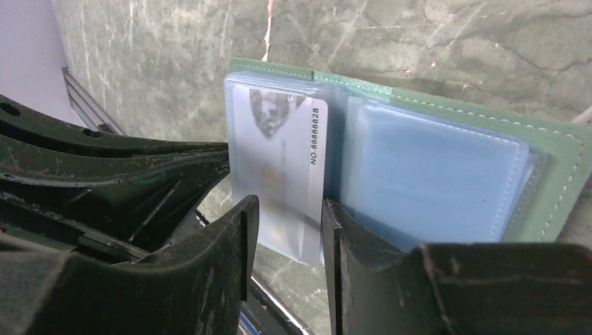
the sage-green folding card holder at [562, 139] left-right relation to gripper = right
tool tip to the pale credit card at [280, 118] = 4.2 cm
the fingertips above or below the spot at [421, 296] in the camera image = above
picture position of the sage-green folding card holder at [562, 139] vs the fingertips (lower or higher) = higher
